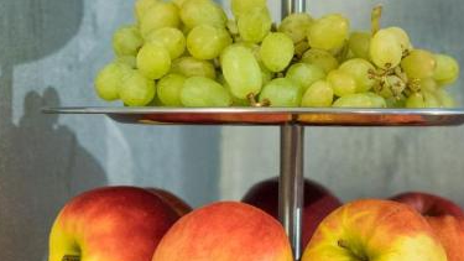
Estimate how far from the lens the bunch of green grapes located at [266, 57] is. Give it in meters. Return JSON.
=> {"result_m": 1.53}
